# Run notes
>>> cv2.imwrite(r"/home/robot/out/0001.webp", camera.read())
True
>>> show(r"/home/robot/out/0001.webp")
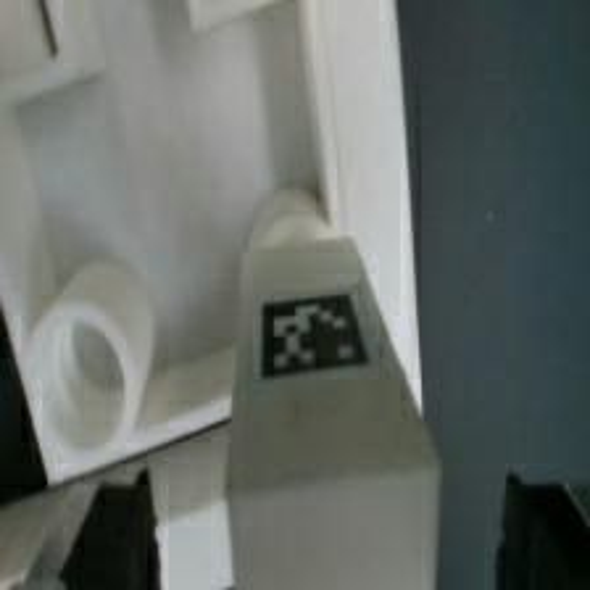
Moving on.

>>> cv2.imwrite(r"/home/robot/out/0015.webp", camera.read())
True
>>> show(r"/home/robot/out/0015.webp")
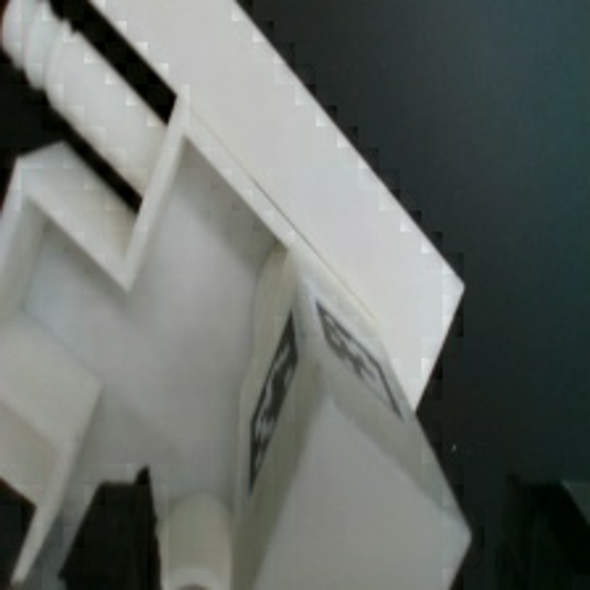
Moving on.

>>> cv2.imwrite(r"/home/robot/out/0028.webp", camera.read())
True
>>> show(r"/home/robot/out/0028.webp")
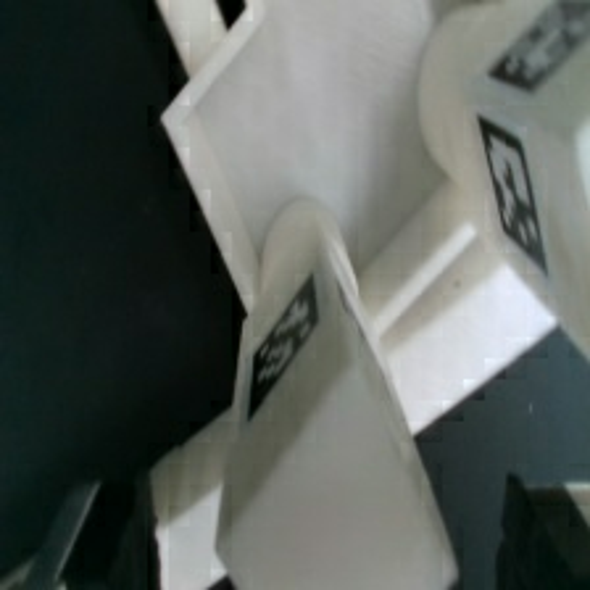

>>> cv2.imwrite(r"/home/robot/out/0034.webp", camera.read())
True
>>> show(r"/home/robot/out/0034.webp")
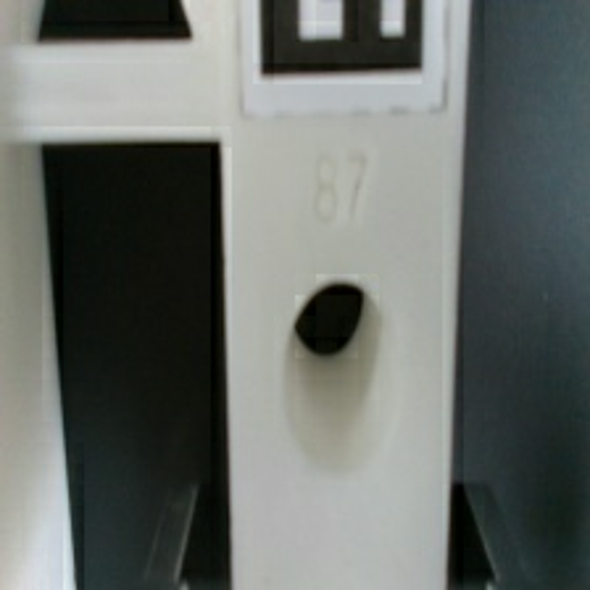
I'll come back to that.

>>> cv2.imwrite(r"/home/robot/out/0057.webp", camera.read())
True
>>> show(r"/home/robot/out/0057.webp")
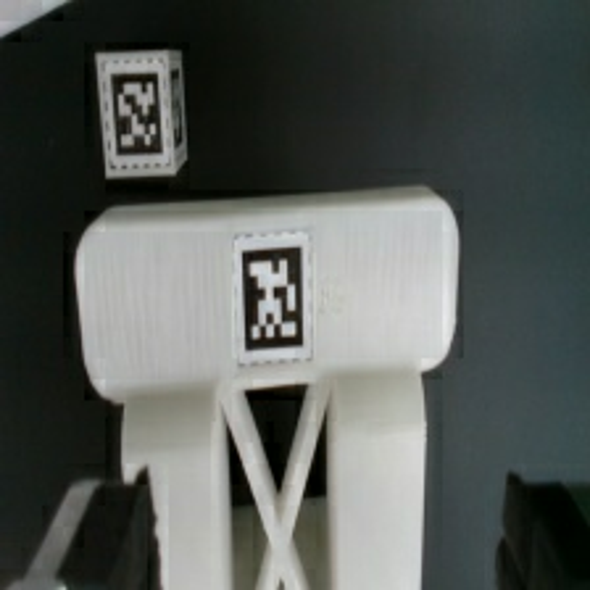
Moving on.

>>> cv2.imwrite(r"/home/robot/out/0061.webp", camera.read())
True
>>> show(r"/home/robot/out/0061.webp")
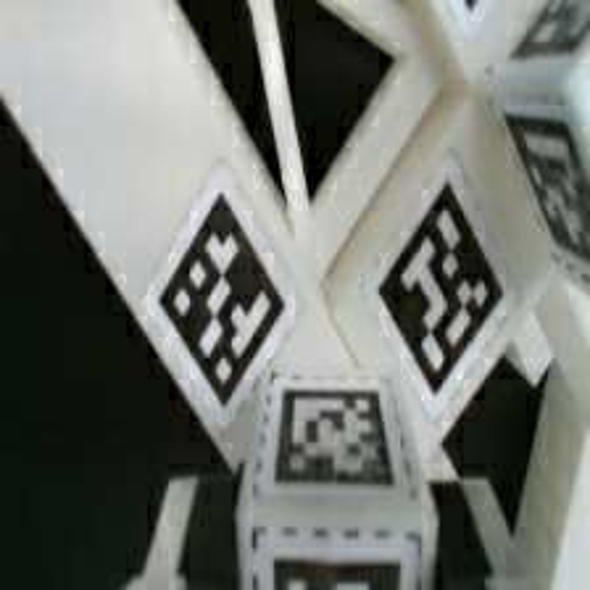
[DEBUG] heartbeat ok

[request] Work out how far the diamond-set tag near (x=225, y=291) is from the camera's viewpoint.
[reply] ~9.3 centimeters
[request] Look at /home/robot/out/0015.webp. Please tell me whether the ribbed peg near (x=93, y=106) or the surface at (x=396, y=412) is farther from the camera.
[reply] the ribbed peg near (x=93, y=106)
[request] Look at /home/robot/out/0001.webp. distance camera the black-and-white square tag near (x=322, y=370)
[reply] ~8.1 centimeters
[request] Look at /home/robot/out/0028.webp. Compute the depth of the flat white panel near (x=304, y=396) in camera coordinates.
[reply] ~7.5 centimeters
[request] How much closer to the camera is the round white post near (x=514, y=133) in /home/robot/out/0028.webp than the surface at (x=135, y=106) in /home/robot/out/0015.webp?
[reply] 3.8 centimeters
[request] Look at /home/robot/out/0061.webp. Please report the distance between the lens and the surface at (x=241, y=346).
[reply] ~9.5 centimeters
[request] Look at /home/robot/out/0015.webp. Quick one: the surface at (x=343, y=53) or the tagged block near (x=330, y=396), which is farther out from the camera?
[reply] the surface at (x=343, y=53)
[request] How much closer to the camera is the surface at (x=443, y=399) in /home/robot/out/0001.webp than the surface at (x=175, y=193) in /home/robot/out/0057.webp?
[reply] 3.9 centimeters
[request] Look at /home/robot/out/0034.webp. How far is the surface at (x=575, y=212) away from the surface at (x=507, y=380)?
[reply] ~2.3 centimeters
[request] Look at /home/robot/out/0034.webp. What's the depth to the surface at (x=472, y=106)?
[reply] ~8.1 centimeters
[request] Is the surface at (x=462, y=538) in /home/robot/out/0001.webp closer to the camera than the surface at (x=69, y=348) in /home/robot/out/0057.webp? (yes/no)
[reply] yes
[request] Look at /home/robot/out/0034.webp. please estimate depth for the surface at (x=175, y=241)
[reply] ~8.5 centimeters
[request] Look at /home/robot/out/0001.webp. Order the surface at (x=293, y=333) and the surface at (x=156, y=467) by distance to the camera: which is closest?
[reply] the surface at (x=293, y=333)
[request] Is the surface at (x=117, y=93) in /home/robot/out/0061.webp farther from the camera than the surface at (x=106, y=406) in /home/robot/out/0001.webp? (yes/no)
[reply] no
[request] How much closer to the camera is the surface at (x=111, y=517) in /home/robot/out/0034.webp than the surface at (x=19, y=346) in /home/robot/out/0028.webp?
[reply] 6.8 centimeters
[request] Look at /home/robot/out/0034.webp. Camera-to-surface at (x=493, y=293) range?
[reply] ~8.5 centimeters
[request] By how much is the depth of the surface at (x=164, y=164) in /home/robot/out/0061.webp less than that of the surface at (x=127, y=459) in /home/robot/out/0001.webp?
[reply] 6.3 centimeters
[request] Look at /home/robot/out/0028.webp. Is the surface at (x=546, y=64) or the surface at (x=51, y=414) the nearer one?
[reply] the surface at (x=546, y=64)
